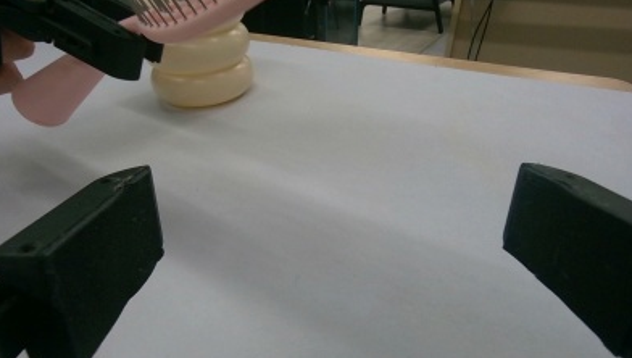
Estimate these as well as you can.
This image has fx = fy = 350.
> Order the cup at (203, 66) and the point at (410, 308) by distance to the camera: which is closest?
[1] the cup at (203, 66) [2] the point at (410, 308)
[2] the point at (410, 308)
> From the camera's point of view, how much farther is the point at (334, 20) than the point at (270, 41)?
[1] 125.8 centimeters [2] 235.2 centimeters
[1] 125.8 centimeters
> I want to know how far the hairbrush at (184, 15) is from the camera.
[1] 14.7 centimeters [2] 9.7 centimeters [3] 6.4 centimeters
[1] 14.7 centimeters
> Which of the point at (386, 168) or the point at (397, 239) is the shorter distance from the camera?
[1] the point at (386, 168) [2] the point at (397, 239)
[2] the point at (397, 239)
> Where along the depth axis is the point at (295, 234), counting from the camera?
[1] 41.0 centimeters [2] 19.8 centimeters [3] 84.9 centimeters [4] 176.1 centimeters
[2] 19.8 centimeters
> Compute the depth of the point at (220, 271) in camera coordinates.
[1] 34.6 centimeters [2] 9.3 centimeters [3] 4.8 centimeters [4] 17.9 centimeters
[4] 17.9 centimeters
